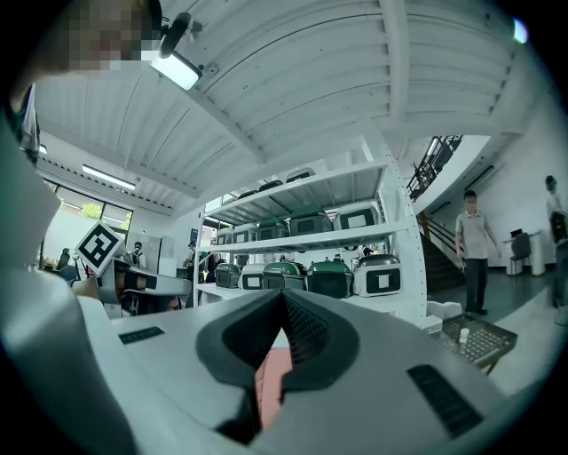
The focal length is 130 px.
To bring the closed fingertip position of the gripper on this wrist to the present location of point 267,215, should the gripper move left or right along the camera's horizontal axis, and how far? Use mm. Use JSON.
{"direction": "left", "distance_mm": 203}

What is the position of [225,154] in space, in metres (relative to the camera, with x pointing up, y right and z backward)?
(1.154, -0.940, -1.897)

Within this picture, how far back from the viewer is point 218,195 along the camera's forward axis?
2.573 m

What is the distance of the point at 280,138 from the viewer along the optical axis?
5.494 feet

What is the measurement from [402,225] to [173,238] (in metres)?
5.085

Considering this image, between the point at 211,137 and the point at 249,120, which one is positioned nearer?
the point at 249,120

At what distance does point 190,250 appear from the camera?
3.996 metres

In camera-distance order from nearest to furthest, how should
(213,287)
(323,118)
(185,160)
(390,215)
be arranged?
(390,215) → (213,287) → (323,118) → (185,160)

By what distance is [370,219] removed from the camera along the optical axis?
82.1cm

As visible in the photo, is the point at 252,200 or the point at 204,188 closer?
the point at 252,200

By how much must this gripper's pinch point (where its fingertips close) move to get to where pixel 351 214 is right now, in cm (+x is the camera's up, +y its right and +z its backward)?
(13.7, 48.2, -79.5)

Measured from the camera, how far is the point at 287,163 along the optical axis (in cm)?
183.7

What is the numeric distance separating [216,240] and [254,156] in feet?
4.080

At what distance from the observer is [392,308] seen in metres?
0.511

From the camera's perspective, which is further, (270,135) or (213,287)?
(270,135)

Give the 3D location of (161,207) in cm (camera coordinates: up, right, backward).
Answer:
(59.9, -392.9, -335.5)

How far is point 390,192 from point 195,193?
11.721 feet

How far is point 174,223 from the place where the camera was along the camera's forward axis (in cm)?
370.4

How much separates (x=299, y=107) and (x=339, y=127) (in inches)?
23.48

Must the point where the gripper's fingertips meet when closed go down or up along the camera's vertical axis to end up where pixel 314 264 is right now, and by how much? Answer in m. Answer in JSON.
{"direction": "down", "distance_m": 0.214}

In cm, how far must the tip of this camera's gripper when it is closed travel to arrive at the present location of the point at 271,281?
94.6

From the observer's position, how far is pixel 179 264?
11.584 feet

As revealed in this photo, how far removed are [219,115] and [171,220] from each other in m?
4.001

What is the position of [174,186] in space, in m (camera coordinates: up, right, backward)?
(0.869, -2.384, -2.359)

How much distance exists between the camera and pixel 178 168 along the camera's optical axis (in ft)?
6.718

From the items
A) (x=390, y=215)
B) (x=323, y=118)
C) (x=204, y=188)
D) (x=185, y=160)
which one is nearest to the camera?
(x=390, y=215)

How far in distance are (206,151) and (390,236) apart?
262.7 cm
